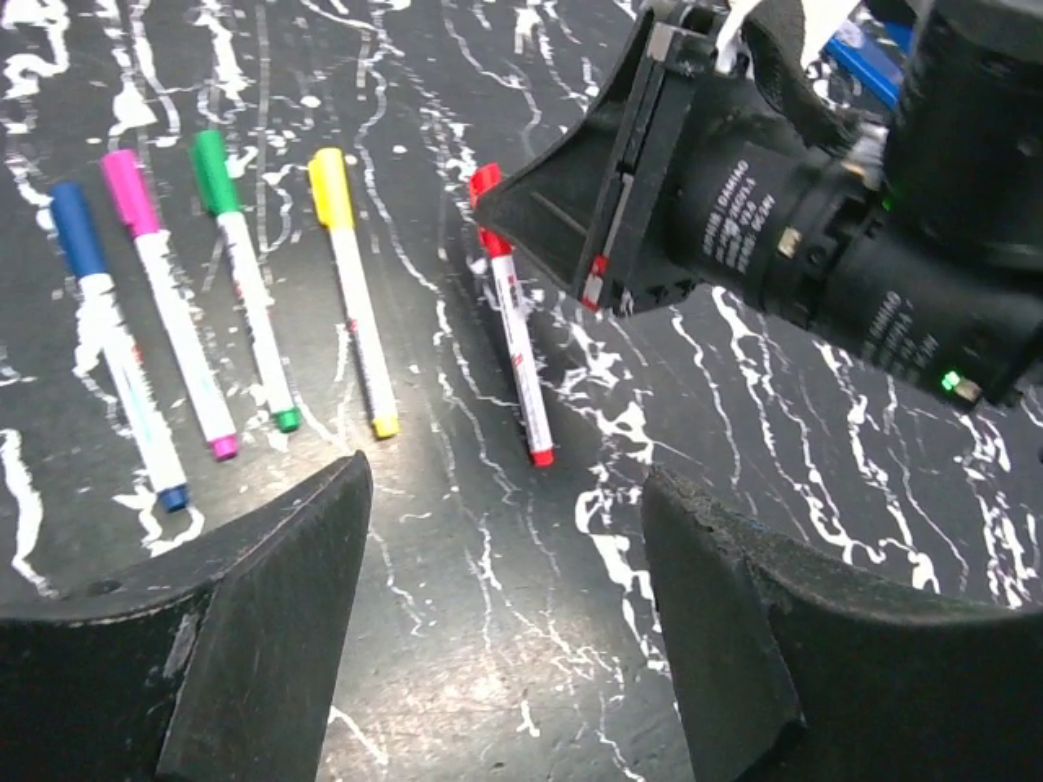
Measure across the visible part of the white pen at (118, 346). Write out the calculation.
True size: about 14.2 cm
Opposite edges: (59, 184), (177, 508)
Size in pixels = sqrt((177 - 59)^2 + (508 - 184)^2) = 345 px
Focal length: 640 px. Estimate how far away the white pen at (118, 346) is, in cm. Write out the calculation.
Depth = focal length * true size / size in pixels = 640 * 14.2 / 345 = 26.3 cm
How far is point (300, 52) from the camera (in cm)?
32.4
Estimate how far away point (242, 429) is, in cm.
26.9
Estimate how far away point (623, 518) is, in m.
0.319
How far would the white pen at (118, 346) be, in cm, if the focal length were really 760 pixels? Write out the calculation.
Depth = focal length * true size / size in pixels = 760 * 14.2 / 345 = 31.3 cm
